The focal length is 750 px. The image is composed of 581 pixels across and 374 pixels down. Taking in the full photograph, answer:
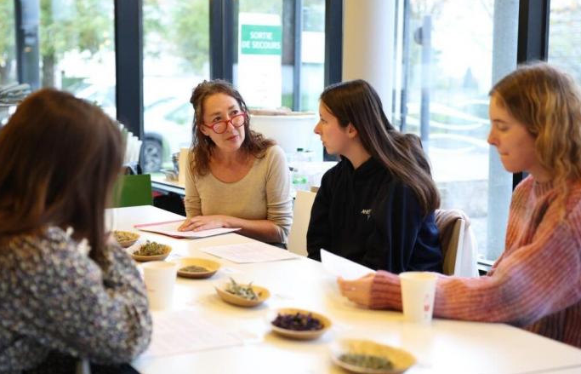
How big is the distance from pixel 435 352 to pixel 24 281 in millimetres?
809

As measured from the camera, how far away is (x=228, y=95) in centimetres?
316

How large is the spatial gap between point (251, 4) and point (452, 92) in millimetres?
1900

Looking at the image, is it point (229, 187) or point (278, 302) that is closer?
point (278, 302)

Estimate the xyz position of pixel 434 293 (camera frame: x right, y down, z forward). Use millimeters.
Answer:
(328, 243, 1715)

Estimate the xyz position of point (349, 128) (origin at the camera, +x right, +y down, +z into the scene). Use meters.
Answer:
(0.20, -0.20, 2.57)

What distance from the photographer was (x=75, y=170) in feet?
4.45

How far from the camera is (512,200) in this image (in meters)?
2.00

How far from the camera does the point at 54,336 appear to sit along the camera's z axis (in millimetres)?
1362

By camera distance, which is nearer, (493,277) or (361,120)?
(493,277)

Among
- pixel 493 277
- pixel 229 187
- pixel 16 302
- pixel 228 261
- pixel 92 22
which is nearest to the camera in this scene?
pixel 16 302

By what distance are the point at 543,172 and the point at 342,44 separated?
295 cm

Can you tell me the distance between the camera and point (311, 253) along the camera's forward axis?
273 cm

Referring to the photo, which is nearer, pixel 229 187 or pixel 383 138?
pixel 383 138

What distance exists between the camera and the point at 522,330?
5.47ft

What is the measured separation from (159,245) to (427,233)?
0.87 metres

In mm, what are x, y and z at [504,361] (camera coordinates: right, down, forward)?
(425, 346, 1490)

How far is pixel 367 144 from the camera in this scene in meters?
2.56

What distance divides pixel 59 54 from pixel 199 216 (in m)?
2.88

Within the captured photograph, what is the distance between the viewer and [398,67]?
4610mm

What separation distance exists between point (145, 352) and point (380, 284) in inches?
23.4

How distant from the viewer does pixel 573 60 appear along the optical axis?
3281 millimetres

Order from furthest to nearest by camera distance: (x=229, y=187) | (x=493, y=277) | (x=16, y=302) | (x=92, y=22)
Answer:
(x=92, y=22), (x=229, y=187), (x=493, y=277), (x=16, y=302)
